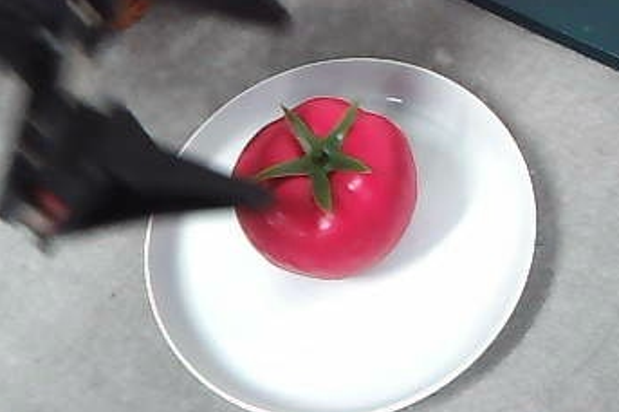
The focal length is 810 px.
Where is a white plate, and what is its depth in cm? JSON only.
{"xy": [298, 347], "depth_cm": 37.7}
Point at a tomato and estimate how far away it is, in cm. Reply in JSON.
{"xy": [334, 163], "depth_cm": 33.6}
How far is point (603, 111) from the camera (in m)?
0.382
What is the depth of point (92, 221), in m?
0.282
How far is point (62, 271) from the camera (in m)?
0.436
